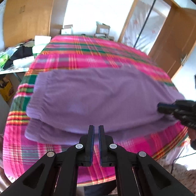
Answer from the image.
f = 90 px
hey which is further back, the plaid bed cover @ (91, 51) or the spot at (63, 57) The plaid bed cover @ (91, 51)
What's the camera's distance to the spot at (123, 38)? 153.1 centimeters
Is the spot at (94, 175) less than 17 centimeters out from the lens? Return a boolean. True
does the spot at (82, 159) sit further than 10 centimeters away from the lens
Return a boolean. False
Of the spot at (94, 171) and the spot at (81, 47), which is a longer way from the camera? The spot at (81, 47)
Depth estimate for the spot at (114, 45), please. 53.4 centimeters
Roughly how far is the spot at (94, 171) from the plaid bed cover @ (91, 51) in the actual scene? 41.8 centimeters
